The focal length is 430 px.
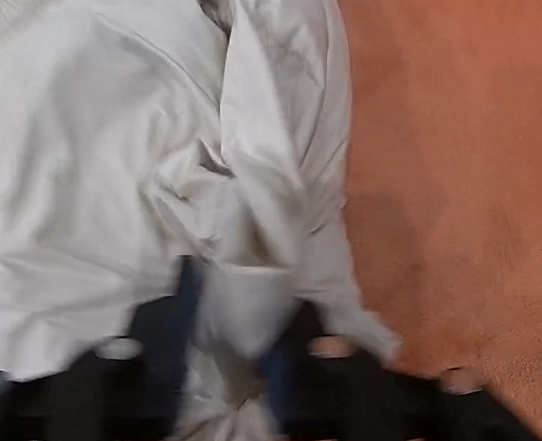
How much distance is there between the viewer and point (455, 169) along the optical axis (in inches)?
6.68

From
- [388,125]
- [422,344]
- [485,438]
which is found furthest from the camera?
[388,125]

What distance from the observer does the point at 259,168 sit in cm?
12.0

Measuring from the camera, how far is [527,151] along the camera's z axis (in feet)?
0.513

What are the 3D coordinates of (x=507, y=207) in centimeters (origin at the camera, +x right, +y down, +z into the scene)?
(9.6, -0.2, 15.6)

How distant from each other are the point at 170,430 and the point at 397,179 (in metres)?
0.144

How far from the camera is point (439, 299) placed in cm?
15.9

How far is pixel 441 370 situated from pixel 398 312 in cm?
3.0

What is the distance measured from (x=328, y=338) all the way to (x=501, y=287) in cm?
9.8

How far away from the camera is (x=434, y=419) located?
72mm

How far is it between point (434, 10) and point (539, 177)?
0.336ft

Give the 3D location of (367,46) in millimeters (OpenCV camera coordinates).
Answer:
(52, -88, 205)

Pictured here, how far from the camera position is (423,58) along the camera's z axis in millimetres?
189

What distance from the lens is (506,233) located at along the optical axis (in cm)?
15.3

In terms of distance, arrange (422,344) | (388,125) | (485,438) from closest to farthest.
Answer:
(485,438) < (422,344) < (388,125)

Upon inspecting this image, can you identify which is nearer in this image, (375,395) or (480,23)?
(375,395)

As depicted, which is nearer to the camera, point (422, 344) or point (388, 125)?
point (422, 344)

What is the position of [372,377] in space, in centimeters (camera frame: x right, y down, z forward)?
(1.9, 3.0, 7.6)

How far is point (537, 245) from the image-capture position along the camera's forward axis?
0.146 m

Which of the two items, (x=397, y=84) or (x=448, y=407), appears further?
(x=397, y=84)

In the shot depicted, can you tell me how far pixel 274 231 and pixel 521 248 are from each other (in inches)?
4.09

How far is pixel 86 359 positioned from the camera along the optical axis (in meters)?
0.075
